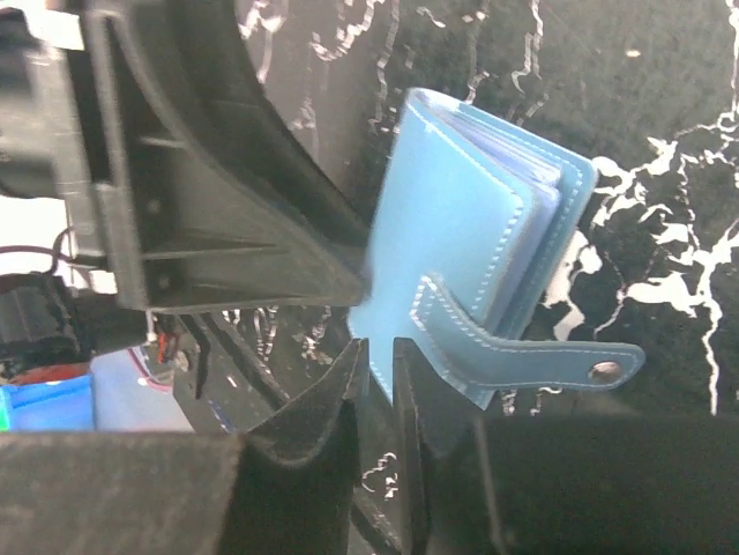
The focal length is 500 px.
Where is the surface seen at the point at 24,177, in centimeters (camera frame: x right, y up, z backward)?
(-11.9, 3.4, -17.6)

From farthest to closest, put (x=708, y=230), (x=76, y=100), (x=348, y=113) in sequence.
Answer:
(x=348, y=113), (x=76, y=100), (x=708, y=230)

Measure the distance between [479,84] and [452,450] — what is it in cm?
15.8

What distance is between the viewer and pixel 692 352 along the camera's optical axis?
137 millimetres

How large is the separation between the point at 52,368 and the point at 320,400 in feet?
1.298

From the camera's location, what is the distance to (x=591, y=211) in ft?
0.495

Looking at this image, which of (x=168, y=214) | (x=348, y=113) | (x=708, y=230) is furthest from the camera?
(x=348, y=113)

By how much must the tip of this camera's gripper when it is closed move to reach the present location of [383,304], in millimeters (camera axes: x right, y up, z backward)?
(2, 11, -37)

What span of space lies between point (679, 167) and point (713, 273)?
3.0 centimetres

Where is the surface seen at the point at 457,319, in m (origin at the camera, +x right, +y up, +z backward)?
(0.026, -0.012, -0.147)

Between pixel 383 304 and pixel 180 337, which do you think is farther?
pixel 180 337

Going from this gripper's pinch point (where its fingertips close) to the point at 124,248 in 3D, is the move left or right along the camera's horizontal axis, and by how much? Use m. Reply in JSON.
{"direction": "left", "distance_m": 0.084}

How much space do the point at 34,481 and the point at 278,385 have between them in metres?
0.305

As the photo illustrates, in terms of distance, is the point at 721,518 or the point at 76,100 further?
the point at 76,100

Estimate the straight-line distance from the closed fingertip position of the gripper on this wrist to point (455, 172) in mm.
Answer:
57

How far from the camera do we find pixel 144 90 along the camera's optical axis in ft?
0.461

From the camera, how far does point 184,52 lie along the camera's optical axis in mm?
158

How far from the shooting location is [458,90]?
0.178 m

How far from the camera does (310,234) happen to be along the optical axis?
0.590 feet

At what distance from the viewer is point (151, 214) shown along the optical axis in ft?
0.549

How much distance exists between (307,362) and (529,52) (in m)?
0.203

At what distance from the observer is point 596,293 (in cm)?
15.5

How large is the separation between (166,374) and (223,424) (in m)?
0.118

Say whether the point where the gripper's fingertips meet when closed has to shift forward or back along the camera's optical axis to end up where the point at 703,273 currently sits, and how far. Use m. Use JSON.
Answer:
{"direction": "back", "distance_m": 0.018}

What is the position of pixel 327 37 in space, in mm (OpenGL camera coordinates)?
(-19, 107, -226)

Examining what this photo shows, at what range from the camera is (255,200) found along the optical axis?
0.168 metres

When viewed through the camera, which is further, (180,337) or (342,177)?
(180,337)
